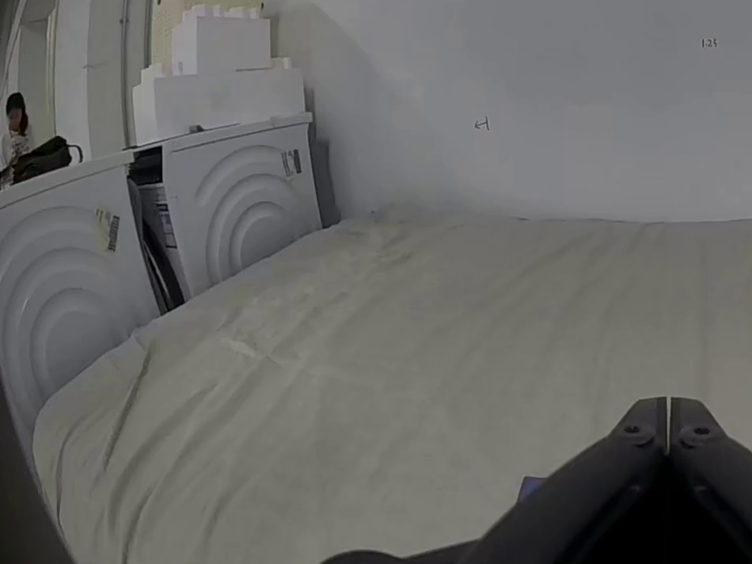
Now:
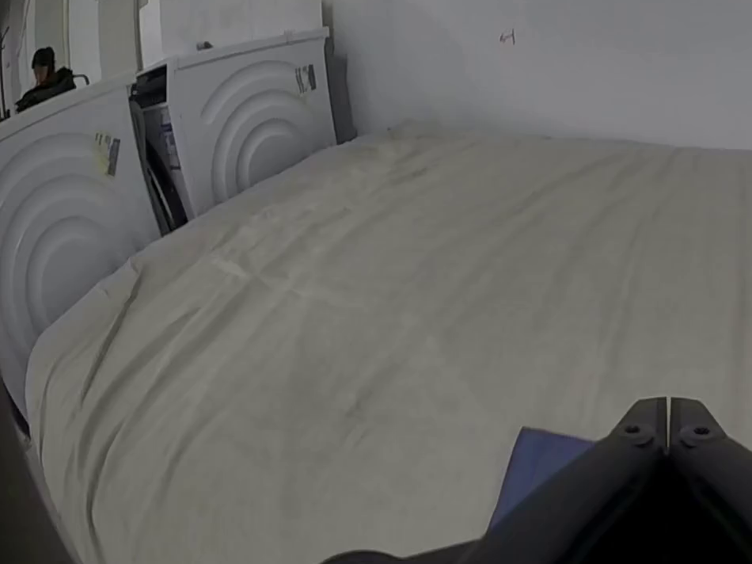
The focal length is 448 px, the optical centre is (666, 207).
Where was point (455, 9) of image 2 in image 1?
[431, 98]
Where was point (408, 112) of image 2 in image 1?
[389, 195]
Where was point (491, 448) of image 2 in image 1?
[500, 495]
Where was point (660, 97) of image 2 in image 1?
[626, 176]
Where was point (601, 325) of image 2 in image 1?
[583, 391]
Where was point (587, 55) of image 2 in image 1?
[556, 140]
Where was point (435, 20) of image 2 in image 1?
[413, 108]
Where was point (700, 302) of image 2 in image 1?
[668, 366]
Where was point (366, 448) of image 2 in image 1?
[393, 501]
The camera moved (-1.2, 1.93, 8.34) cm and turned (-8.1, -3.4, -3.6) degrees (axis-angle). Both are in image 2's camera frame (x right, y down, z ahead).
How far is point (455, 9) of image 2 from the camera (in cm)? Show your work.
Match in image 1: (431, 98)
Lens distortion: too large to triangulate
Depth by eye ~ 109.1 cm
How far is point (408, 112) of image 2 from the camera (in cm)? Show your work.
Match in image 1: (389, 195)
Lens distortion: too large to triangulate
Depth by eye ~ 122.8 cm
